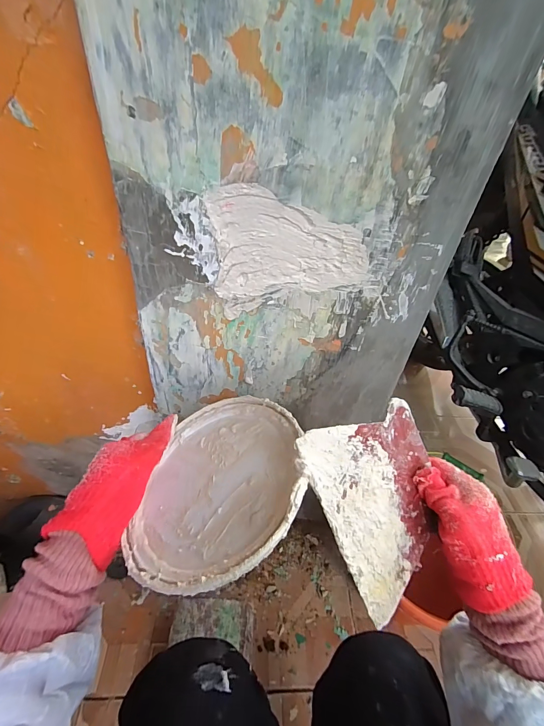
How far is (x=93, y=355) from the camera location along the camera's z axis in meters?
0.454

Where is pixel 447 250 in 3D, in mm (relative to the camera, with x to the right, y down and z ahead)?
(182, -117, 341)

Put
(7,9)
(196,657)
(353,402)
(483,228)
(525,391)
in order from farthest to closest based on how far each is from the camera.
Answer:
(483,228)
(525,391)
(353,402)
(196,657)
(7,9)

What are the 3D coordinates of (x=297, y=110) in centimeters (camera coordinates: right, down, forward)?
(2.0, -19.7, 25.5)

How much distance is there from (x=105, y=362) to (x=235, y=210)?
293 mm

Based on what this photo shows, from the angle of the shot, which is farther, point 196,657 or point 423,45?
point 196,657

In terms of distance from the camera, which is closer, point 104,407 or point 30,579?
point 30,579

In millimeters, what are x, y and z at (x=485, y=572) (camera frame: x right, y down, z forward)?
(173, 170, 267)

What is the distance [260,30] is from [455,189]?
203 millimetres

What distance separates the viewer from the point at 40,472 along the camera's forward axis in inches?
25.56

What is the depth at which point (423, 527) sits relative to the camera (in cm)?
31.0

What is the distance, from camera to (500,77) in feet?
0.818

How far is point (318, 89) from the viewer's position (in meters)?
0.248

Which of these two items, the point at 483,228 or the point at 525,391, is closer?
the point at 525,391

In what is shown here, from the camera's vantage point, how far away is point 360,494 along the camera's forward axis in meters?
0.283

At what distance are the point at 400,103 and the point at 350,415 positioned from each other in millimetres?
379

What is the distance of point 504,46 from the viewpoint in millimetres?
237

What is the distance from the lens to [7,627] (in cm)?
23.7

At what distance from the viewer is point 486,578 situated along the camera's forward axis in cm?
26.7

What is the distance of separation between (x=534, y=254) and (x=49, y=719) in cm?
97.2

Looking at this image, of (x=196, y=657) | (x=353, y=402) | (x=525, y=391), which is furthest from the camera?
(x=525, y=391)

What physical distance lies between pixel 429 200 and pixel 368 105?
0.101 meters

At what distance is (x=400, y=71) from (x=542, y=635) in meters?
0.443
